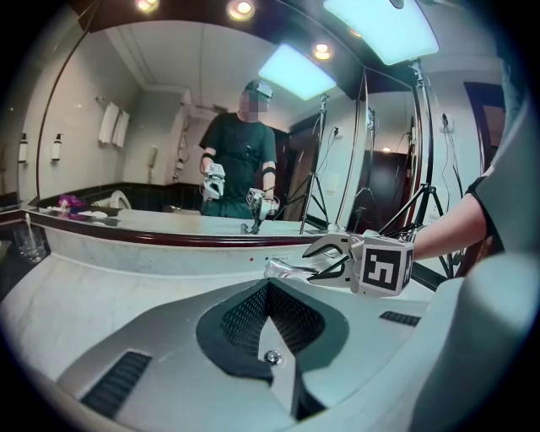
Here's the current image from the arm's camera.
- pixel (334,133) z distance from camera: 95cm
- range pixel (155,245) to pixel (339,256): 61cm
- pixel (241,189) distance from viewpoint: 90cm
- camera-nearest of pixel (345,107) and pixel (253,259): pixel (253,259)
